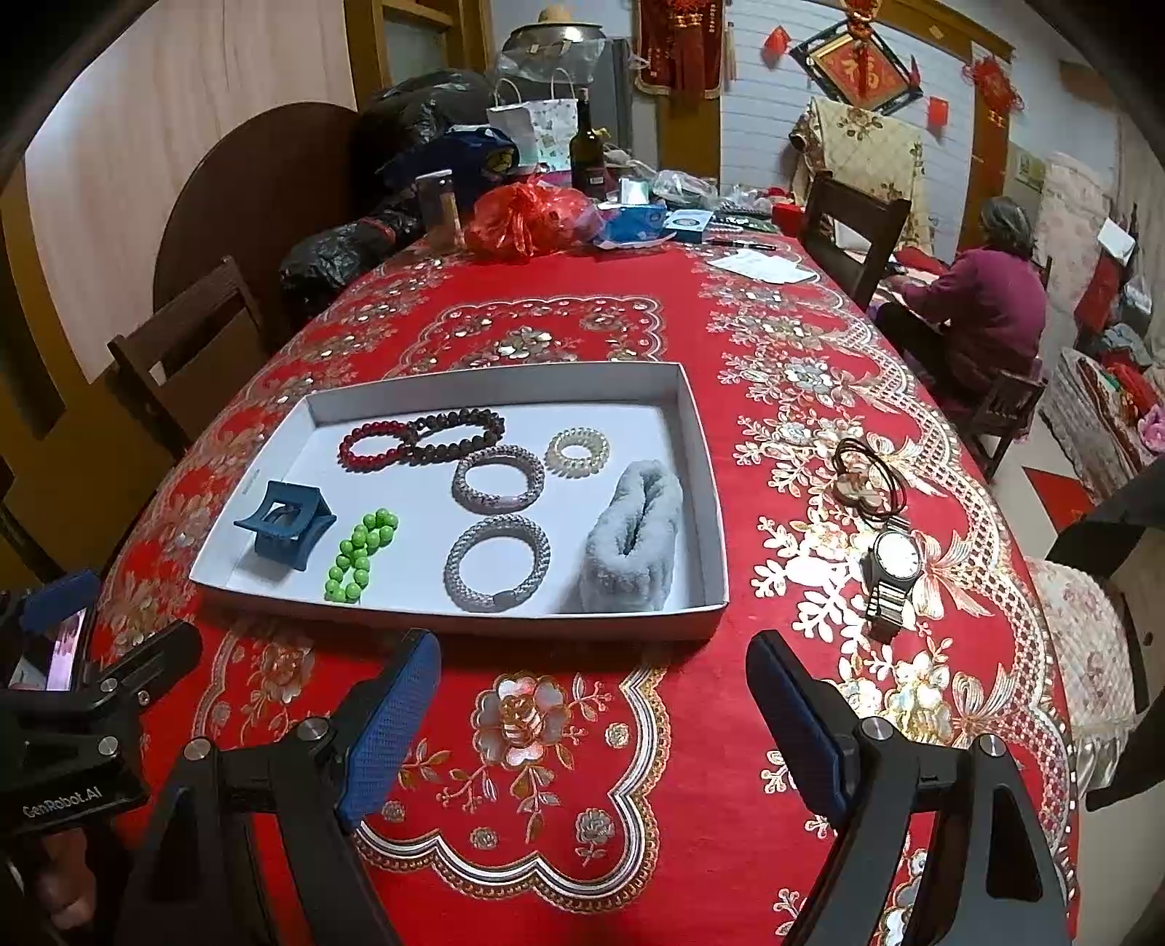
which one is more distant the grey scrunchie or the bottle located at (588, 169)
The bottle.
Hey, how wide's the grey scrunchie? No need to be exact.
38 mm.
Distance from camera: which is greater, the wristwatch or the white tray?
The white tray.
